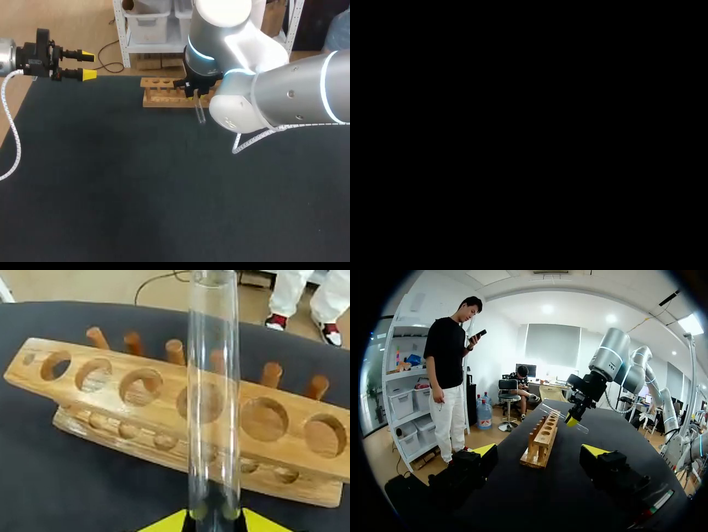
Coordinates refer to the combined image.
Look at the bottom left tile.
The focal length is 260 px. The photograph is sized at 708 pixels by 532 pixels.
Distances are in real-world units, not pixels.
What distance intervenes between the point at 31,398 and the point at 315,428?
25.8cm

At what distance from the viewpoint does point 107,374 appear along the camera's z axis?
0.448ft

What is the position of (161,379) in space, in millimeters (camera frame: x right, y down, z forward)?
(-7, -10, 126)

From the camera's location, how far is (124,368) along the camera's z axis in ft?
0.43

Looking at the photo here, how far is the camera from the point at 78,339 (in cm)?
26.7

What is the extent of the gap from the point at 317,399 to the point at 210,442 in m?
0.08

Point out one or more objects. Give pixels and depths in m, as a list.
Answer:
- tube (215,441): 0.098 m

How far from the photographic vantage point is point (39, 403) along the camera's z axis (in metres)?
0.24

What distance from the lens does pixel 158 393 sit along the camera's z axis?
12.6cm

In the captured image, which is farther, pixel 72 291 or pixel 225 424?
pixel 72 291

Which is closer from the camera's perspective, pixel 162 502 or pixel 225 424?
pixel 225 424

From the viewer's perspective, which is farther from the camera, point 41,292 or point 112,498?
point 41,292

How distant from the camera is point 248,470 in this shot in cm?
16.7

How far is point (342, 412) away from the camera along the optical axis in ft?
0.34

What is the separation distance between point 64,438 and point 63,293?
6.027 feet

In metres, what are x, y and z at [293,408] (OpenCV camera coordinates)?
(0.053, 0.003, 0.108)

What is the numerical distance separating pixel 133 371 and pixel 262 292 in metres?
1.46

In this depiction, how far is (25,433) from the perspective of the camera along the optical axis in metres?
0.22
